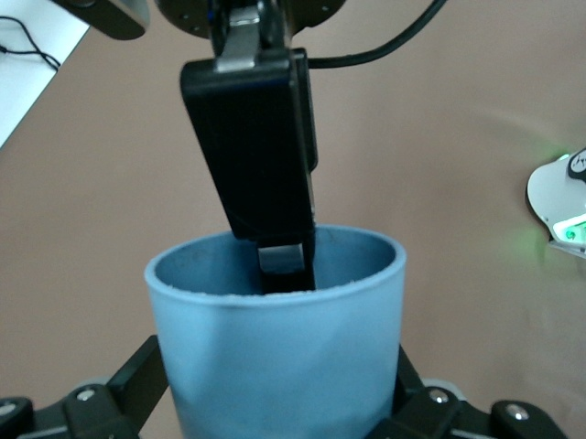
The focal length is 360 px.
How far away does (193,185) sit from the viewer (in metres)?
0.615

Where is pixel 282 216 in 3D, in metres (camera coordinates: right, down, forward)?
(-0.005, -0.003, 0.133)

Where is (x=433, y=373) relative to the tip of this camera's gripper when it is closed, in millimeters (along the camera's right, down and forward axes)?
(228, 176, 394)

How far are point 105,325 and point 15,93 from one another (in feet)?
1.515

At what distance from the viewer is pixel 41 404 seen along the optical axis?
0.493m

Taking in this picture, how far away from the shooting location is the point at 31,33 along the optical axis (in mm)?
686

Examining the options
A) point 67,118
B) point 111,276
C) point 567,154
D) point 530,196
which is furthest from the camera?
point 567,154

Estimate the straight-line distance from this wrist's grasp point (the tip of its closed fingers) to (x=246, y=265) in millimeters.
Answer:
44

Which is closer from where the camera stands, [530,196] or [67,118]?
[67,118]

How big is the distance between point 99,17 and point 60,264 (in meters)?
0.521

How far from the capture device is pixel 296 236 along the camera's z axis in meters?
0.141

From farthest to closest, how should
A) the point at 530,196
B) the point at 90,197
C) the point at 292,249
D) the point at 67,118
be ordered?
the point at 530,196 → the point at 67,118 → the point at 90,197 → the point at 292,249

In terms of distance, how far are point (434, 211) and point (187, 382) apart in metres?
0.618

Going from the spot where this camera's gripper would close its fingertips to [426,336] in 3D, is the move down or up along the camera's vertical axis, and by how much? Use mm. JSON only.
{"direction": "down", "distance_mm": 122}

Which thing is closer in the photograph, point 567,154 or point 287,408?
point 287,408

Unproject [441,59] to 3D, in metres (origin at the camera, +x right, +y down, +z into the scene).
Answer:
(0.316, -0.355, 0.763)

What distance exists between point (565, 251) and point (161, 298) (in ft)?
2.517

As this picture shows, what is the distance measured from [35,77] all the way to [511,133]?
0.933 meters

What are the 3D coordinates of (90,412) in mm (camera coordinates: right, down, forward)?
(-55, 51, 94)

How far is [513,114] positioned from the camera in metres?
0.736

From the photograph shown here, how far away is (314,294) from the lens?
0.294 ft

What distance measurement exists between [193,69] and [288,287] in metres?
0.096

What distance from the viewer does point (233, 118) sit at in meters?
0.106

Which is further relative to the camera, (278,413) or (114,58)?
(114,58)

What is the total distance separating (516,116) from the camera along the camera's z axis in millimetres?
735

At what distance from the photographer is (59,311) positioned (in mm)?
532

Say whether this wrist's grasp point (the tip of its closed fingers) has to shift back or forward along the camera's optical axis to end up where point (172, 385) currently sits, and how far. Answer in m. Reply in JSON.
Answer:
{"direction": "back", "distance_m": 0.053}
